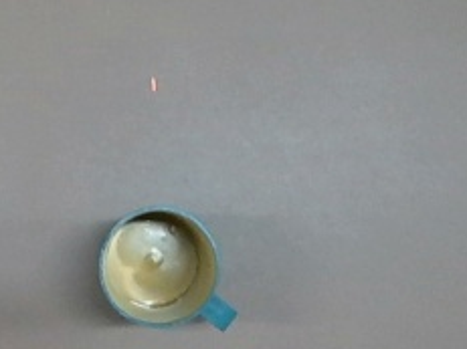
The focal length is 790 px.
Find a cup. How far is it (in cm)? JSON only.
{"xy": [158, 257], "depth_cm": 61.5}
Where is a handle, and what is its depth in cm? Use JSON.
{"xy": [217, 311], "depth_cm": 59.2}
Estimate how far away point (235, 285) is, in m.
0.620
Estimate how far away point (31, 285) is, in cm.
61.8
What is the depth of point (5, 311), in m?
0.619
